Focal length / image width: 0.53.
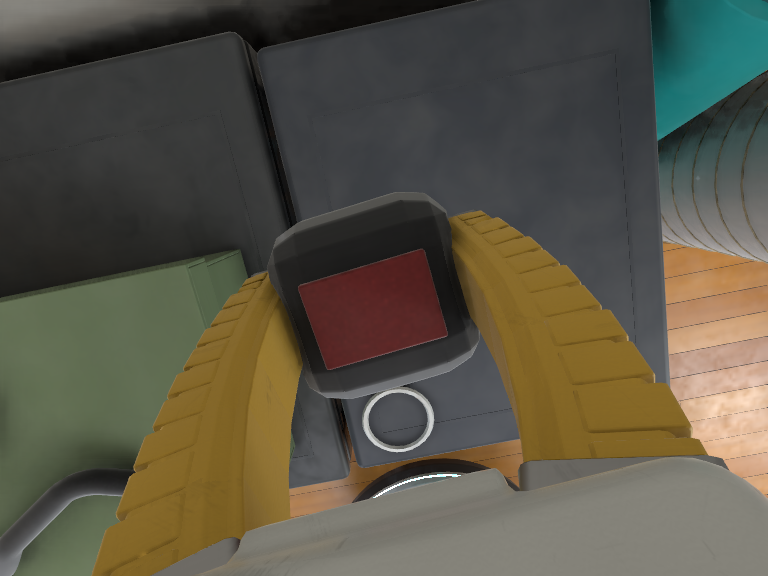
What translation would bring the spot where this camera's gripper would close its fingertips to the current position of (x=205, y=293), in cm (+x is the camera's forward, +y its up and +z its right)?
(10.7, -0.8, -11.3)

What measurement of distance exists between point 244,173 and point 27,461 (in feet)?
0.846

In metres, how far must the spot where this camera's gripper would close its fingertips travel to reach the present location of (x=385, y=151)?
0.205

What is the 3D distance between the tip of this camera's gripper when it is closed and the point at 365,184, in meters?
0.198

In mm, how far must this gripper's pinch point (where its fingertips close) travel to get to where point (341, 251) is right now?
37

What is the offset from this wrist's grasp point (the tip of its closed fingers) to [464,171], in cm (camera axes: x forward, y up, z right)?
(17.9, 9.2, 7.1)

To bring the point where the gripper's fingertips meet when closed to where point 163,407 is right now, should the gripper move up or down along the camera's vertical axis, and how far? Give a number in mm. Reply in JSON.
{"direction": "down", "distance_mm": 33}

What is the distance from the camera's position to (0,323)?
0.861 feet

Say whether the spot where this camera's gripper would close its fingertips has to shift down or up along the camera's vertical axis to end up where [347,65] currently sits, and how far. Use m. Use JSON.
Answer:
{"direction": "up", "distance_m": 0.170}

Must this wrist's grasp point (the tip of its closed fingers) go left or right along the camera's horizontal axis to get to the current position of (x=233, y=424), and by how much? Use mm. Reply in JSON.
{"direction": "left", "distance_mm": 28}

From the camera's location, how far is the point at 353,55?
0.326 m

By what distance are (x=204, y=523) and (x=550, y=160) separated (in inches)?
13.94

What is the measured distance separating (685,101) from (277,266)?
440mm

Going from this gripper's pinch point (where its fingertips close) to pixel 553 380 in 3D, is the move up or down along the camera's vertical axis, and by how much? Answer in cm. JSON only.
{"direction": "down", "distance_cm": 2.1}

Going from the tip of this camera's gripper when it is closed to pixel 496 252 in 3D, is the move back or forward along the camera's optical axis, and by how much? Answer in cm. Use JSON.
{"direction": "back", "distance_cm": 4.5}

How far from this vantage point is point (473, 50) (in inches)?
12.86

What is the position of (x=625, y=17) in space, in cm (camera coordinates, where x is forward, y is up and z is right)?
(32.3, 20.8, 18.6)

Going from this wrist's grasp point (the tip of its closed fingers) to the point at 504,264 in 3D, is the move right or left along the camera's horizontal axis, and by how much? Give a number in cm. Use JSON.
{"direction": "right", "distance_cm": 3.8}

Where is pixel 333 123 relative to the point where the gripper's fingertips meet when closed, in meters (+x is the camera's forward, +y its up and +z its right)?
(0.169, 0.128, -0.036)

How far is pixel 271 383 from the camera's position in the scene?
11.8 centimetres
